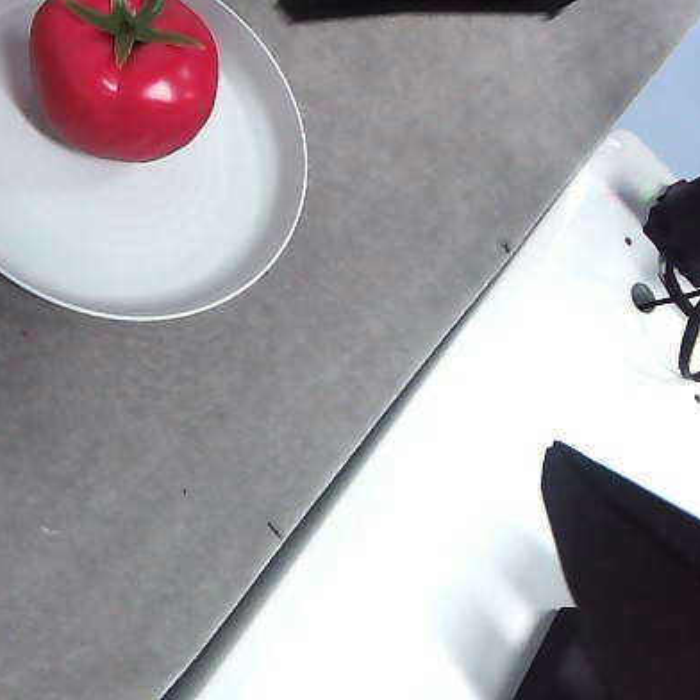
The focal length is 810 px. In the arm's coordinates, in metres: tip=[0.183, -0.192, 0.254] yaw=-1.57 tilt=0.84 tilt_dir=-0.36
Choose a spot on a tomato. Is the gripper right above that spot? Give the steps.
Tomato: at (124, 65)
Where the gripper would land: (52, 570)
Error right in the picture ≈ 0.000 m
Error up in the picture ≈ 0.194 m
Picture right, in the arm's axes = (cos(yaw), sin(yaw)) = (cos(-1.57), sin(-1.57)) = (0.001, -1.000)
Picture up, in the arm's axes = (-sin(yaw), cos(yaw)) = (1.000, 0.001)
Move = error right × picture right + error up × picture up = 0.000 × (0.001, -1.000) + 0.194 × (1.000, 0.001) = (0.194, 0.000) m
Goal = tip + move = (0.183, -0.192) + (0.194, 0.000) = (0.377, -0.192) m
Length of the move = √(0.194² + 0.000²) = 0.194 m
Lined up (within 0.02 m)? 0.194 ≥ 0.02, so no
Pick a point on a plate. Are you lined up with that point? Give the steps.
Plate: at (129, 238)
Where the gripper would land: (52, 570)
Error right in the picture ≈ 0.019 m
Error up in the picture ≈ 0.145 m
Picture right, in the arm's axes = (cos(yaw), sin(yaw)) = (cos(-1.57), sin(-1.57)) = (0.001, -1.000)
Picture up, in the arm's axes = (-sin(yaw), cos(yaw)) = (1.000, 0.001)
Move = error right × picture right + error up × picture up = 0.019 × (0.001, -1.000) + 0.145 × (1.000, 0.001) = (0.145, -0.019) m
Goal = tip + move = (0.183, -0.192) + (0.145, -0.019) = (0.328, -0.211) m
Length of the move = √(0.145² + (-0.019)²) = 0.146 m
Lined up (within 0.02 m)? 0.146 ≥ 0.02, so no
